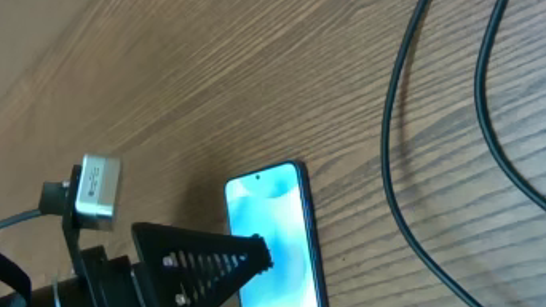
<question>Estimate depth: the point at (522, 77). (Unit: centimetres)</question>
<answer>about 26.6 centimetres</answer>
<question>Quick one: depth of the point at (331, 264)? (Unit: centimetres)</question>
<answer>about 33.6 centimetres</answer>
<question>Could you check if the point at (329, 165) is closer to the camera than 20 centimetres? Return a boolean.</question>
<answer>false</answer>
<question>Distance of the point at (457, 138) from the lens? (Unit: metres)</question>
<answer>about 0.286 metres</answer>
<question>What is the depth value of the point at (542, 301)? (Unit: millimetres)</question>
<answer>about 252 millimetres</answer>
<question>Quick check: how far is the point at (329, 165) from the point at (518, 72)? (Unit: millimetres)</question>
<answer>about 123 millimetres</answer>
